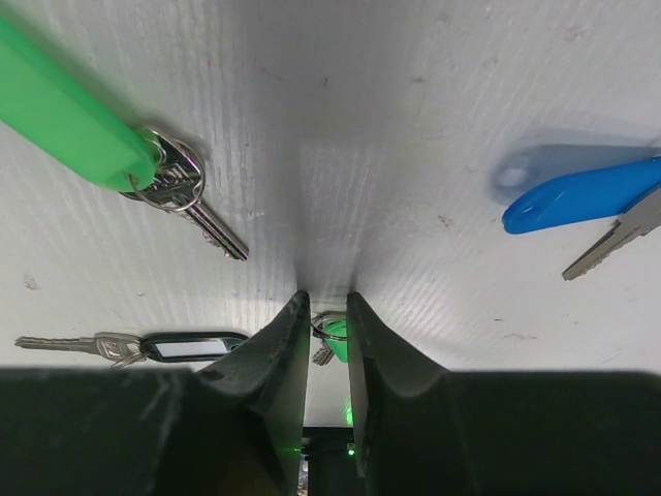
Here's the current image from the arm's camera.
1. Is point (377,151) farther from the camera than point (91,299), or is it the other way around?
1: point (91,299) 2: point (377,151)
1
2. From where this photo was taken, how far away is point (95,238)?
1: 76 millimetres 2: 121 millimetres
2
3. If I'm looking through this camera, how far away is point (290,240)?
1: 33 millimetres 2: 124 millimetres 3: 64 millimetres
2
4. How far does point (278,172) lie from the point of view of this shot?
1: 825 millimetres 2: 411 millimetres 3: 102 millimetres 4: 205 millimetres
3
5. From this vantage point, how far off is point (615,247)?
1: 33 millimetres 2: 129 millimetres 3: 256 millimetres 4: 65 millimetres
2
6. What's the depth to point (623,210)?
1: 111 millimetres 2: 55 millimetres
1
